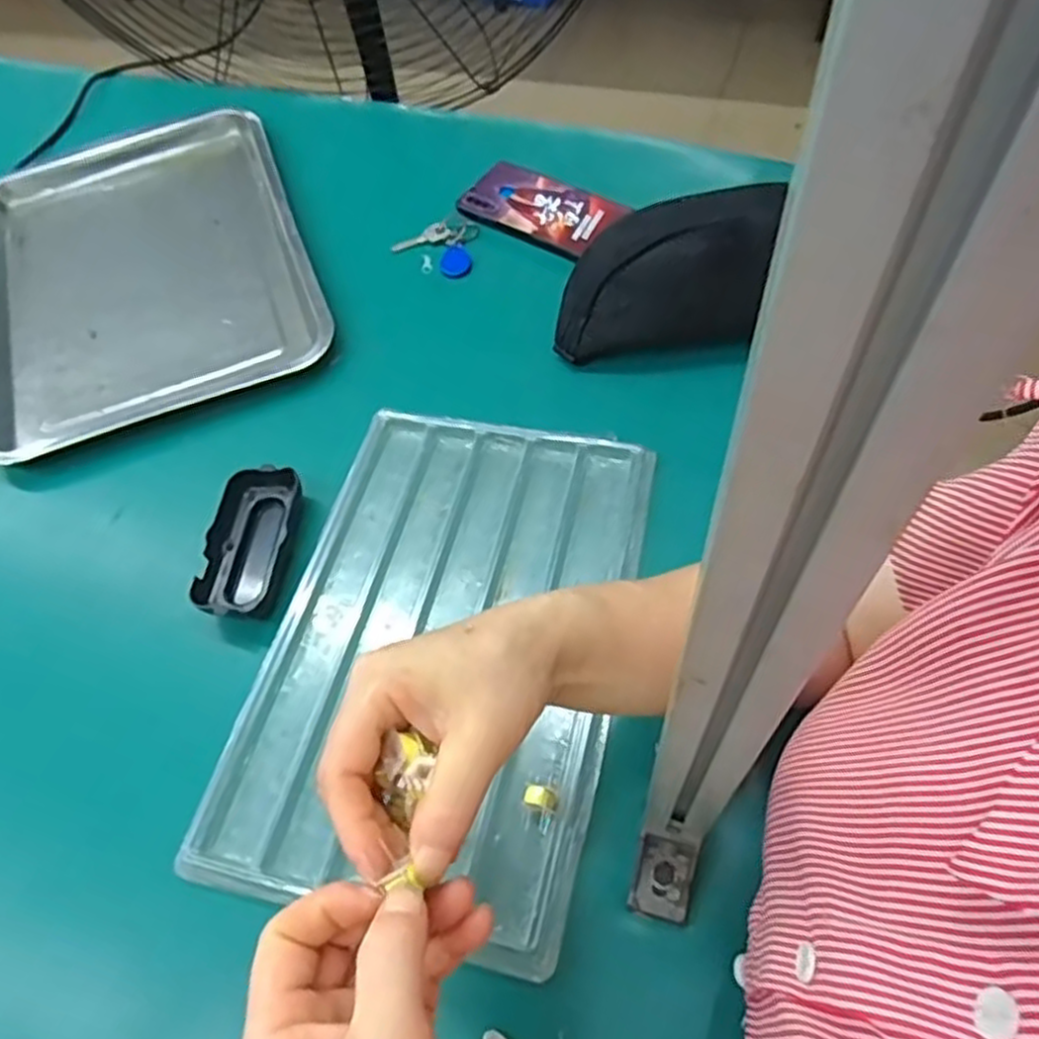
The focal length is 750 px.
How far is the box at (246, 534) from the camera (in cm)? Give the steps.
Opposite edges: (272, 467), (227, 615)
Physical size: about 10.6 cm
Size in pixels = sqrt((272 - 227)^2 + (615 - 467)^2) = 155 px
Distance from the camera = focal length * physical size / size in pixels = 750 * 10.6 / 155 = 51.3 cm
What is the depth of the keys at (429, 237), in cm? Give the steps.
Opposite edges: (391, 251), (468, 251)
Physical size: about 6.8 cm
Size in pixels = 468 - 391 = 77 px
Distance from the camera = focal length * physical size / size in pixels = 750 * 6.8 / 77 = 66.2 cm
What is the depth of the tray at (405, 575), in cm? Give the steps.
Opposite edges: (631, 444), (476, 966)
Physical size: about 34.2 cm
Size in pixels = sqrt((631 - 476)^2 + (966 - 444)^2) = 545 px
Distance from the camera = focal length * physical size / size in pixels = 750 * 34.2 / 545 = 47.1 cm
